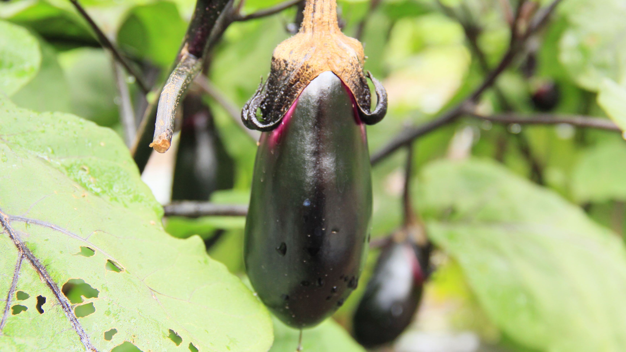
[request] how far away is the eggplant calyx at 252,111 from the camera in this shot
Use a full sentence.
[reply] The eggplant calyx at 252,111 sits 32.1 centimetres from the camera.
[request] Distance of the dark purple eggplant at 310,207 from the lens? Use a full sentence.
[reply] From where the picture was taken, the dark purple eggplant at 310,207 is about 31.9 centimetres away.
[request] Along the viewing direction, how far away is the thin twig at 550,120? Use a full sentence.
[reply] By my estimate, the thin twig at 550,120 is 50.0 centimetres from the camera.
